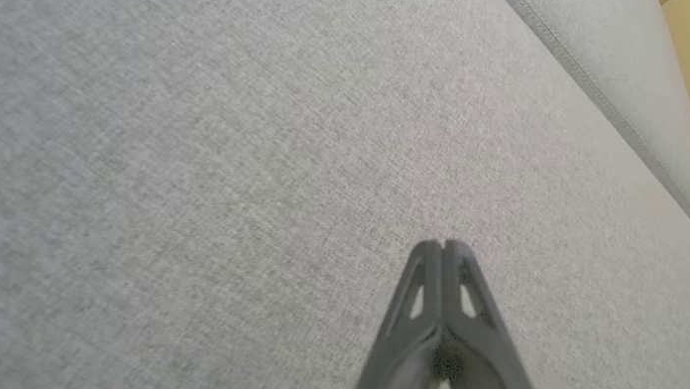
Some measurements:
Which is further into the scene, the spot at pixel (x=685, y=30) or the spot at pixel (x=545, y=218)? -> The spot at pixel (x=685, y=30).
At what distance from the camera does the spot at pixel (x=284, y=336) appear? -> ~14.3 cm.
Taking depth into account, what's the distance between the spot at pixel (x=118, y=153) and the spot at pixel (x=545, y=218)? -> ~19.0 cm.
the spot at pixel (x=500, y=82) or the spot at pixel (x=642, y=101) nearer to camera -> The spot at pixel (x=500, y=82).
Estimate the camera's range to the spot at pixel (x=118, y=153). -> ~14.2 cm.
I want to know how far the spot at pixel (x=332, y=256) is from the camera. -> ~16.2 cm.
